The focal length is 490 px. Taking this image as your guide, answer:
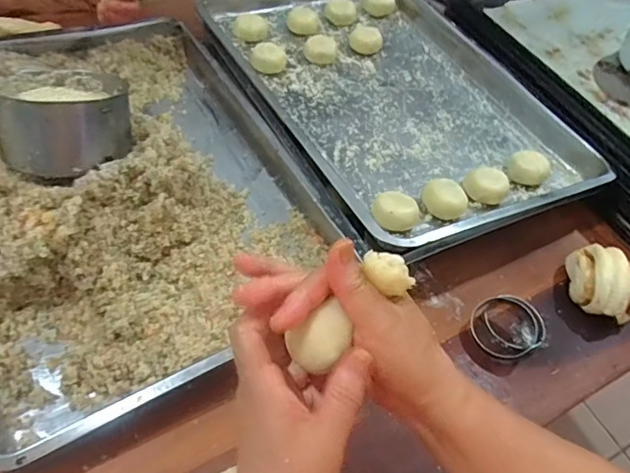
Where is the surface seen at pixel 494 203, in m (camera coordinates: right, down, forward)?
(0.230, -0.042, 0.632)

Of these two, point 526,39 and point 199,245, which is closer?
point 199,245

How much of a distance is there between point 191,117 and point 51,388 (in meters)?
0.407

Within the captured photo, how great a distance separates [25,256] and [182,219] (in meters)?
0.155

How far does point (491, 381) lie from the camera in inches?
20.49

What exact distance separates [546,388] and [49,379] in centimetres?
49.8

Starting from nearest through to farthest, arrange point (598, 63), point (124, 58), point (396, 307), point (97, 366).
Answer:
point (396, 307) < point (97, 366) < point (124, 58) < point (598, 63)

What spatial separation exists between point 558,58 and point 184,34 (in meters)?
0.617

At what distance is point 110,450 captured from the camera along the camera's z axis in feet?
1.444

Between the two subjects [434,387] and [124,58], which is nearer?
[434,387]

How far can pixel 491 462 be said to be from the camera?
30.8 centimetres

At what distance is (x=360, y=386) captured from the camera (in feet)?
0.943

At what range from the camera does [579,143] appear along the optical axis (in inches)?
27.64

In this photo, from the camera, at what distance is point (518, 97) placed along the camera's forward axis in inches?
29.89

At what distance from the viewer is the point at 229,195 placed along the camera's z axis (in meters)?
0.616

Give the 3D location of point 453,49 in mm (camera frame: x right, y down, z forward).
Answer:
(236, -318, 840)

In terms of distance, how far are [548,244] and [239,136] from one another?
44.4cm

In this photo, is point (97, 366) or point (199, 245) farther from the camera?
point (199, 245)

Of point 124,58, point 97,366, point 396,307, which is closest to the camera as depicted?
point 396,307

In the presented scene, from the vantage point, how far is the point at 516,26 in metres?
0.854

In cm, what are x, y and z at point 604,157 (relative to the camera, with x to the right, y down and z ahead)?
(39.6, -10.8, 67.4)

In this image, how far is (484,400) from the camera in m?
0.314

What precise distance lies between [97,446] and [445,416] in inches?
12.33
